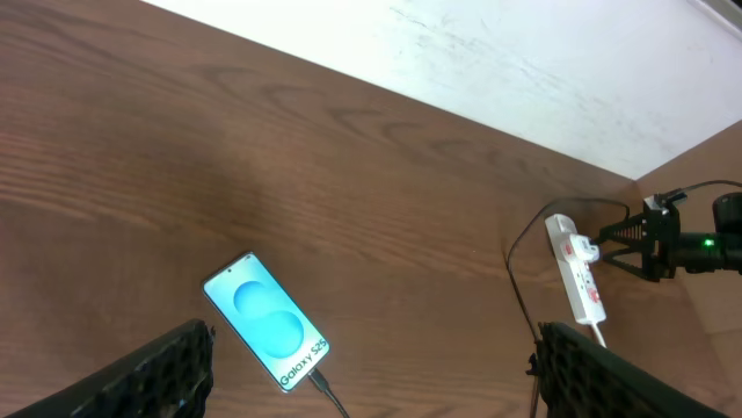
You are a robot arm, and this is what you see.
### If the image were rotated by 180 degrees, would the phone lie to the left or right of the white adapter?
right

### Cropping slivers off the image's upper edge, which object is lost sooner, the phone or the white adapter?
the white adapter

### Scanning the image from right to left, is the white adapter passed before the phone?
yes

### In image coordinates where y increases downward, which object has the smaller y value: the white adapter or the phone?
the white adapter

